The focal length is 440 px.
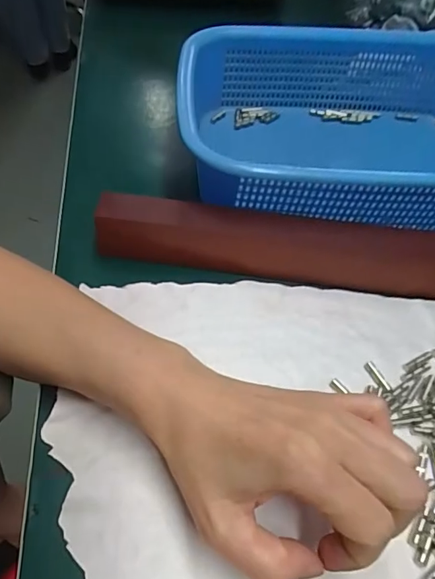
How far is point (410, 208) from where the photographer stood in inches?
12.65

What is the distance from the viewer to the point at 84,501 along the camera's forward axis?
0.213 m

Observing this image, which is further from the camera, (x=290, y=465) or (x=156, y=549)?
(x=156, y=549)

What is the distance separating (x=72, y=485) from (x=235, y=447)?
0.092m

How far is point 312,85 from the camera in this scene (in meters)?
0.439

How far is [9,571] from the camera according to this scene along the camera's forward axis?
417mm

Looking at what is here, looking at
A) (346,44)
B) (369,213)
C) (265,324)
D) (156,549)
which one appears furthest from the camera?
(346,44)

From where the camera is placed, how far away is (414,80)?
0.441 m

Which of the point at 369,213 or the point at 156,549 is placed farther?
the point at 369,213

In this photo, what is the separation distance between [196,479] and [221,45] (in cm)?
36.4

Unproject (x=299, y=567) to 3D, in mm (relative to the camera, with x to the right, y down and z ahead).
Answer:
(32, 114, 183)

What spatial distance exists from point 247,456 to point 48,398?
12.3cm

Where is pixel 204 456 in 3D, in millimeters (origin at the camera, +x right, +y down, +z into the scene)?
(-6, 72, 190)

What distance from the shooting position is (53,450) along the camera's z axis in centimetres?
22.6

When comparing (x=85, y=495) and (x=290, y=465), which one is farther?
(x=85, y=495)

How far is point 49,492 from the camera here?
0.213 m

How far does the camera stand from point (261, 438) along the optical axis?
0.183m

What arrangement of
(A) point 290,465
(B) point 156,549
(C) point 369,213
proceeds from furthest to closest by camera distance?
(C) point 369,213
(B) point 156,549
(A) point 290,465

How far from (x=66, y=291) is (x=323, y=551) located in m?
0.184

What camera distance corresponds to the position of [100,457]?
227 millimetres

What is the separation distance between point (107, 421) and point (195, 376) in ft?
0.206

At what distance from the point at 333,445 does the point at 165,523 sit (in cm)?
9.4

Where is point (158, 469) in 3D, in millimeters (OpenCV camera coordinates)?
(-32, 95, 228)
